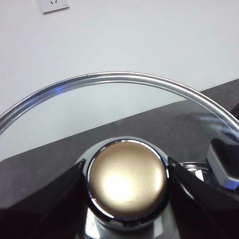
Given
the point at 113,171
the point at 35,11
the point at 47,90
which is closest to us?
the point at 113,171

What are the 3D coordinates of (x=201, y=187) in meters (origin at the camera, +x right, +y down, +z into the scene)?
(0.034, 0.028, 0.092)

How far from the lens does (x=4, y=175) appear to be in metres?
0.833

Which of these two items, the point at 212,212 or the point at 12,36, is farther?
the point at 12,36

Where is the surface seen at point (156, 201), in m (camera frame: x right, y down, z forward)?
(0.015, 0.034, 0.093)

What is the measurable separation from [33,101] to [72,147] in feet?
2.404

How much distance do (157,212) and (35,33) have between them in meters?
0.777

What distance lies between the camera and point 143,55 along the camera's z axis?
0.874 meters

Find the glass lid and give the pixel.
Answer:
(113, 99)

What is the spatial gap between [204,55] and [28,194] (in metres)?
0.856

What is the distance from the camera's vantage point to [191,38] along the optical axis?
89.4 centimetres

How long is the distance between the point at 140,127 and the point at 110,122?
0.507ft

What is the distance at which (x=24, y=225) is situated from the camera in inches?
2.52

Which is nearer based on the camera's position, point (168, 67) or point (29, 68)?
point (29, 68)

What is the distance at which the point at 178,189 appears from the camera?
10.1 cm

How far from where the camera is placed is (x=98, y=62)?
2.753ft

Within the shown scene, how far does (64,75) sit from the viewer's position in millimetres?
828

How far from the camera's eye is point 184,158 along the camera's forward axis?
27.43 inches
